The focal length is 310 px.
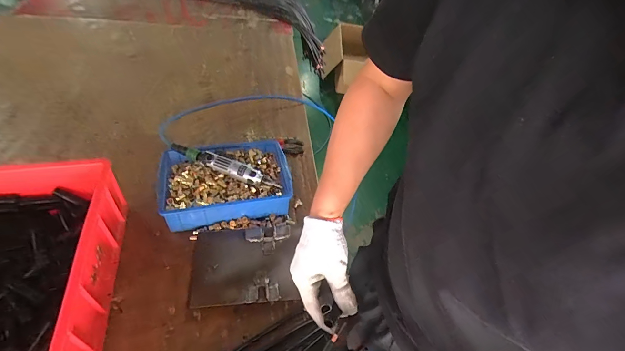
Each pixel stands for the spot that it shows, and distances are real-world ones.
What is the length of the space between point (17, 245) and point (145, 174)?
297 mm

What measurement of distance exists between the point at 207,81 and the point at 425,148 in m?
1.030

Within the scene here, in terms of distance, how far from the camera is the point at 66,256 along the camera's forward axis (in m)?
0.584

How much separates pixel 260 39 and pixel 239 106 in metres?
0.576

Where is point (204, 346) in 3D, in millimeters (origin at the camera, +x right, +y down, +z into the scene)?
(-195, 310, 566)

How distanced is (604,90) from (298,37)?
6.386ft

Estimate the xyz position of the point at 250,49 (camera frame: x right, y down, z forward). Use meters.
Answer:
(-0.264, -0.540, 1.345)

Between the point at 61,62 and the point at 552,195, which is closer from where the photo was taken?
the point at 552,195

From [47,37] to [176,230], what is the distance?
103.4cm

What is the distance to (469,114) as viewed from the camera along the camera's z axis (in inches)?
10.04

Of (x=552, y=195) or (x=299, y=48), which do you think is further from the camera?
(x=299, y=48)

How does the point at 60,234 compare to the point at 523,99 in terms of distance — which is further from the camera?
the point at 60,234

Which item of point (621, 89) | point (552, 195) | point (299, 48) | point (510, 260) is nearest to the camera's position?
point (621, 89)

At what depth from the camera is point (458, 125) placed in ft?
0.862

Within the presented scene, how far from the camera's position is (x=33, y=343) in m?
0.473

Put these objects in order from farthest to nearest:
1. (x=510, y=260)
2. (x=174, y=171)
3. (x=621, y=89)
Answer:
(x=174, y=171), (x=510, y=260), (x=621, y=89)

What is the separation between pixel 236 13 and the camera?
1579mm

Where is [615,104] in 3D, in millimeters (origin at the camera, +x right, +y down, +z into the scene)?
(168, -39, 174)

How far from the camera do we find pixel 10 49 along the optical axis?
3.477 ft

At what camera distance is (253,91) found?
118.8 centimetres

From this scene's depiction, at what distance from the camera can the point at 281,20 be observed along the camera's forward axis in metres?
1.622

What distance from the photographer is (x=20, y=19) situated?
3.993ft

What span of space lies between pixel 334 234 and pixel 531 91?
0.293m
